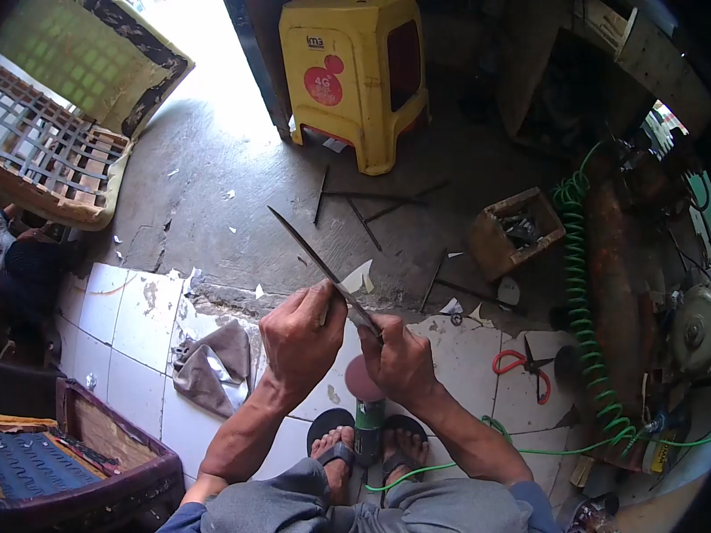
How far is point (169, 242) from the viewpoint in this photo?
75.1 centimetres

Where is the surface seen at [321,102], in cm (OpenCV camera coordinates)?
(-8.1, -42.3, 60.9)

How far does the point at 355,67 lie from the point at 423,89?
11.28 inches

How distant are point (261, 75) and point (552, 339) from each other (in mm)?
1062

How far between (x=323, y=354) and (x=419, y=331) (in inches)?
15.76

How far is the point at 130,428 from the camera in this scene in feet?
1.639

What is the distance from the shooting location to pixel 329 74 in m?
0.517

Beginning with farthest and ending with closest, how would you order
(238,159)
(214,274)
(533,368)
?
(238,159)
(214,274)
(533,368)

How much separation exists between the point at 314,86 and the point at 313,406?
77.8 centimetres

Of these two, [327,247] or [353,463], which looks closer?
[353,463]

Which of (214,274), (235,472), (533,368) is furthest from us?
(214,274)

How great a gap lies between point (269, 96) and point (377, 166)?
15.20 inches

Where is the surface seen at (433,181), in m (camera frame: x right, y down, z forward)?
(0.232, -0.251, 0.757)

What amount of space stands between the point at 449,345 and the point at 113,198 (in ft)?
4.214

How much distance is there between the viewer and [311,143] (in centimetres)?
83.1

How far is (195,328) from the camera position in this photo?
64.1cm

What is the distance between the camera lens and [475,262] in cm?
66.6

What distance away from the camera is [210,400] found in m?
0.558

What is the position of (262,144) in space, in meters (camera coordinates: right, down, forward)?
(-0.318, -0.430, 0.846)

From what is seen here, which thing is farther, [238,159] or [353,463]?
[238,159]

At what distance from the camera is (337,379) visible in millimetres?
595

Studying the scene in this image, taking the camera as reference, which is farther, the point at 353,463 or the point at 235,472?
the point at 353,463

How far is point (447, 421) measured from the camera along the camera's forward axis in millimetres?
300
